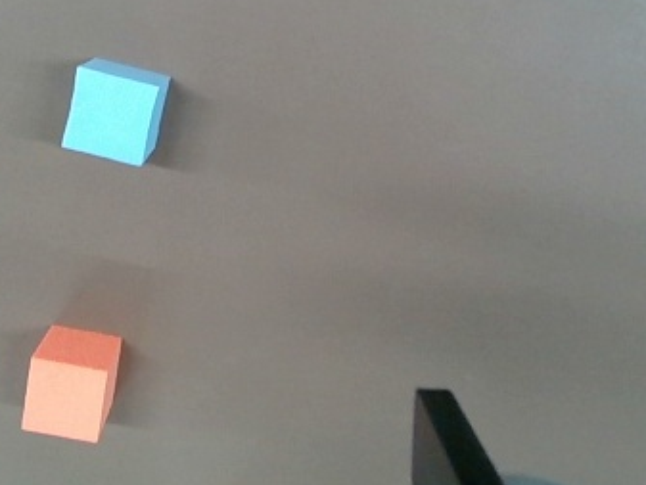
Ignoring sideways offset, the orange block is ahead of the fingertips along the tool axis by 395 millimeters.
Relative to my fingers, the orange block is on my left.
